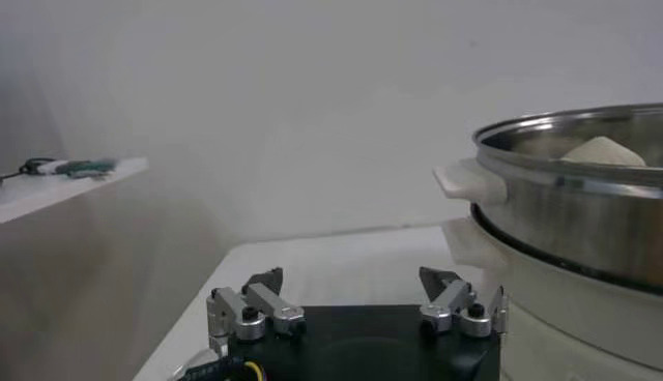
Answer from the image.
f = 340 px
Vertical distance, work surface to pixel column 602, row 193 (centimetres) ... 21.1
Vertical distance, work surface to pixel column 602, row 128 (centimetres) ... 20.3
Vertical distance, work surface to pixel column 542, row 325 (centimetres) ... 9.7
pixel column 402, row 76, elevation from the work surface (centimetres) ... 28.4
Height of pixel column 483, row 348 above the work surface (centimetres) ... 19.7
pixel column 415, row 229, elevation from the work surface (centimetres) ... 0.0
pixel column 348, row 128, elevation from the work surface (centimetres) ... 20.7
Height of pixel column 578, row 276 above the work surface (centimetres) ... 15.6
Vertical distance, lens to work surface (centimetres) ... 28.9
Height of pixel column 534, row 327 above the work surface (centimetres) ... 9.1
